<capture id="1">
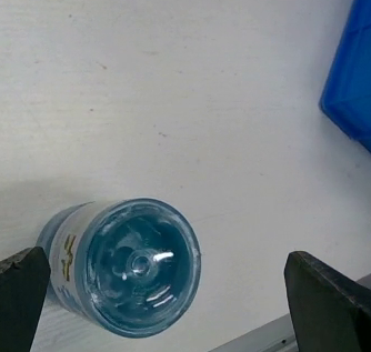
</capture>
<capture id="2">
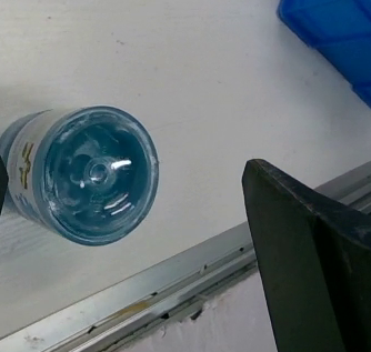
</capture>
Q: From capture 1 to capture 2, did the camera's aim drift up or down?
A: down
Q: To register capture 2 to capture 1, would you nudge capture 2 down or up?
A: down
